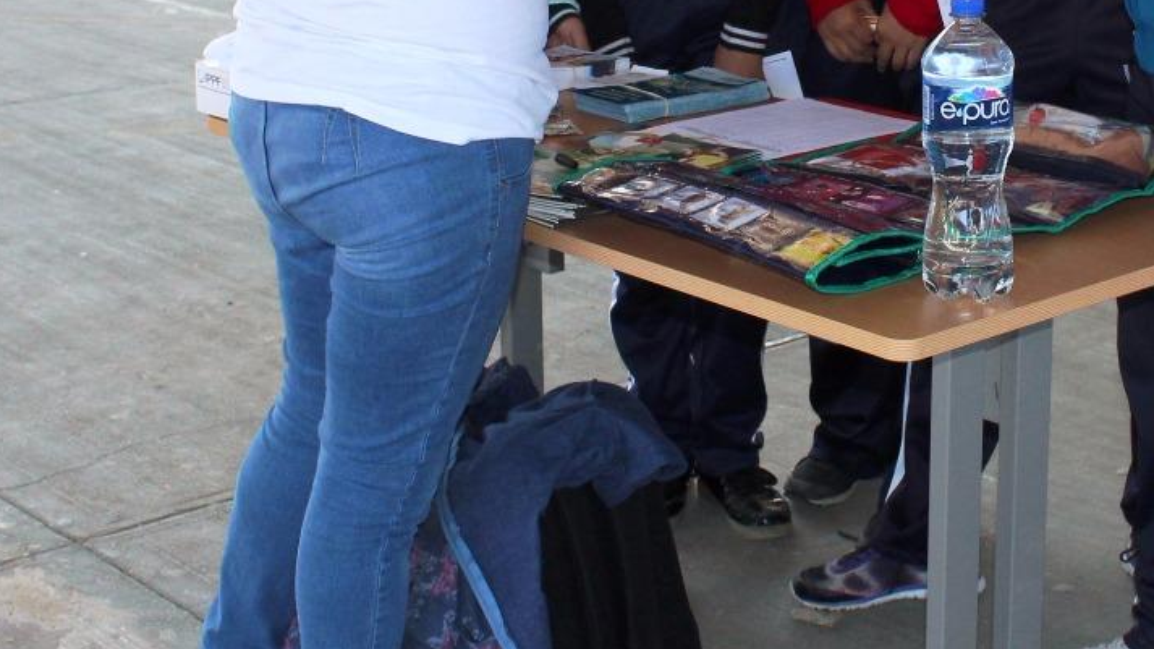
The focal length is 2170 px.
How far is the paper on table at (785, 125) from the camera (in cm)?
277.9
